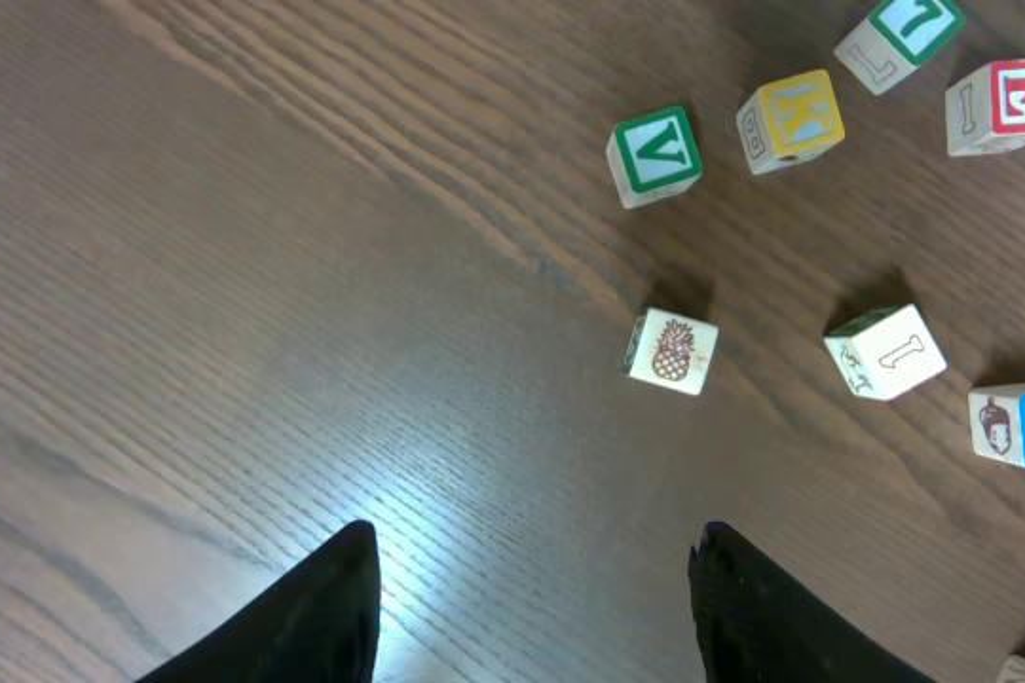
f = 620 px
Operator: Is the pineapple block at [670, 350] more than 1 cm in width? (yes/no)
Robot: Yes.
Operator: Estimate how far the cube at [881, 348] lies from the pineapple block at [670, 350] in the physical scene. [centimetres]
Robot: Measured in 3D, the distance from the pineapple block at [670, 350] to the cube at [881, 348] is 8.6 cm.
